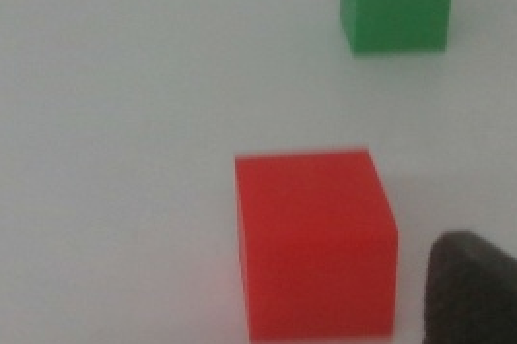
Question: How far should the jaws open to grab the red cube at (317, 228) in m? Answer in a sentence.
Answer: The red cube at (317, 228) is roughly 0.053 m across.

